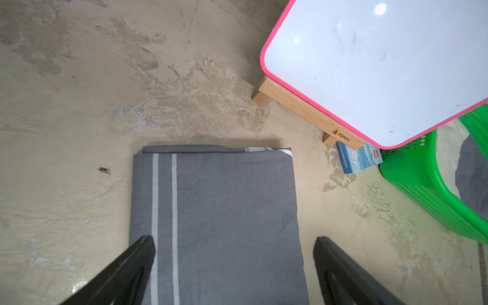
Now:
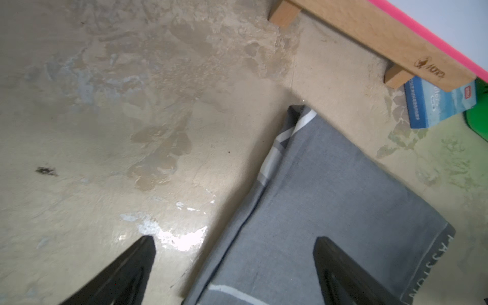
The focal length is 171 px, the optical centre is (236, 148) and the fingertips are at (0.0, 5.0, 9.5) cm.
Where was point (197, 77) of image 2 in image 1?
[207, 124]
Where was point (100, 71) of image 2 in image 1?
[151, 115]
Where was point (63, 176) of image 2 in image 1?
[114, 175]
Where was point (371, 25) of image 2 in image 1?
[304, 109]
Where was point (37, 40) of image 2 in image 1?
[121, 94]
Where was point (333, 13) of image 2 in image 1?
[284, 101]
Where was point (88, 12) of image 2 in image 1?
[152, 83]
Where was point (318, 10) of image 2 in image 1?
[276, 99]
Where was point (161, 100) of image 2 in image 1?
[184, 135]
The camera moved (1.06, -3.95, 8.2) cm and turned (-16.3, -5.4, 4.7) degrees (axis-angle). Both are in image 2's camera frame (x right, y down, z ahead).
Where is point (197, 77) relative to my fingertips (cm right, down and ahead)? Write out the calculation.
Match in image 1: (207, 124)
Lens distortion: small
Without the rotation = (207, 124) rotated by (16.3, 5.4, -4.7) degrees = (218, 74)
Parallax in x = 218 − 197 = 21 px
Pixels from centre = 218 − 236 = -18 px
Depth = (focal length × move right − pixels from centre × move ahead) ÷ parallax = (171 × 1.06 − (-18) × 8.2) ÷ 21 = (181.26 − (-147.6)) ÷ 21 = 328.86 ÷ 21 = 15.7 cm
Right of the camera ≈ -3.6 cm
Down from the camera ≈ -6.1 cm
From the fingertips = (right, down, depth) − fingertips = (-3.6, -6.1, 15.7) − (0.0, 5.0, 9.5) = (-3.6, -11.1, 6.2) cm
Between the fingers? no
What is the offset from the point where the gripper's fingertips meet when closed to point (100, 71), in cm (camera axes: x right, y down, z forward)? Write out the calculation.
Match in image 1: (151, 115)
Lens distortion: small
Without the rotation = (151, 115) rotated by (16.3, 5.4, -4.7) degrees = (159, 70)
Parallax in x = 159 − 100 = 59 px
Pixels from centre = 159 − 236 = -77 px
Depth = (focal length × move right − pixels from centre × move ahead) ÷ parallax = (171 × 1.06 − (-77) × 8.2) ÷ 59 = (181.26 − (-631.4)) ÷ 59 = 812.66 ÷ 59 = 13.8 cm
Right of the camera ≈ -11.0 cm
Down from the camera ≈ -5.8 cm
From the fingertips = (right, down, depth) − fingertips = (-11.0, -5.8, 13.8) − (0.0, 5.0, 9.5) = (-11.0, -10.8, 4.3) cm
Between the fingers? no
